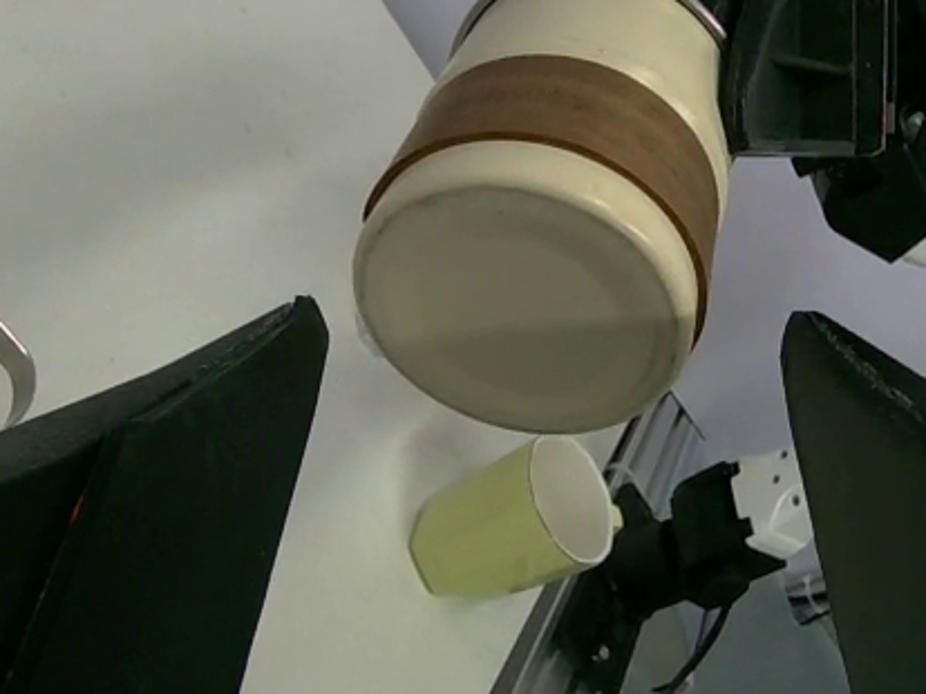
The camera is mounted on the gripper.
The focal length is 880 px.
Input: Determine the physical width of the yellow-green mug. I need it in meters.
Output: 0.076
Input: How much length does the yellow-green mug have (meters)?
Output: 0.127
